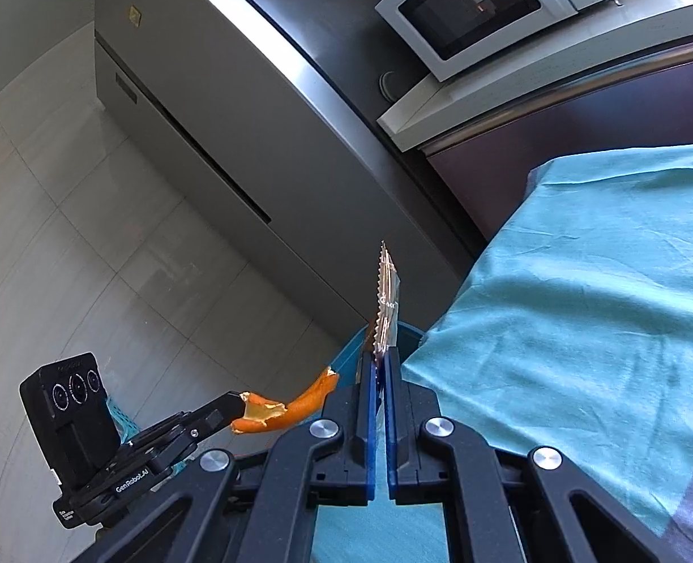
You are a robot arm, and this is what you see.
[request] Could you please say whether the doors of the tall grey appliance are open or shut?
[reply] The doors of the tall grey appliance are shut.
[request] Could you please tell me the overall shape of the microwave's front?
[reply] Rectangular
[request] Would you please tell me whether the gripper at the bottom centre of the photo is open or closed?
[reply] Closed, or nearly so
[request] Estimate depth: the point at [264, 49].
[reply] 52.2 centimetres
